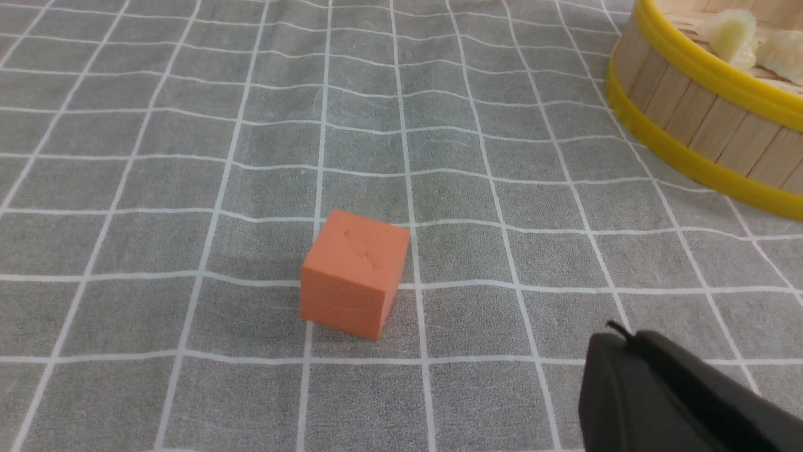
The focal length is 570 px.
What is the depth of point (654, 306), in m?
0.270
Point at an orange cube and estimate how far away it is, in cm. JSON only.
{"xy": [352, 267], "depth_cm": 21.7}
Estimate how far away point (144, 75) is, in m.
0.346
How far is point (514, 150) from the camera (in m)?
0.344
